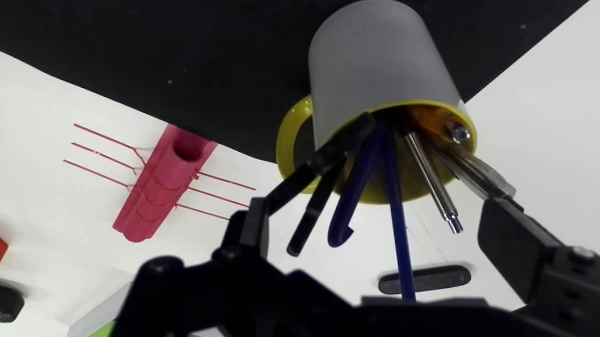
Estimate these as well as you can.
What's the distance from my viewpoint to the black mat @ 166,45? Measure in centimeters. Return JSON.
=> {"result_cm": 25.9}
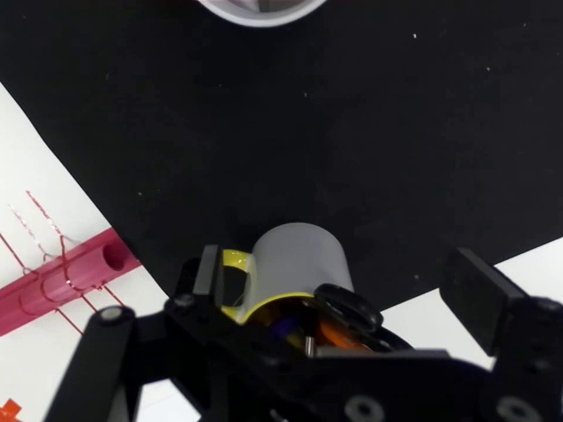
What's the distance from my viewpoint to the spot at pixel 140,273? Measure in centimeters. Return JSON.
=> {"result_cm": 35.9}
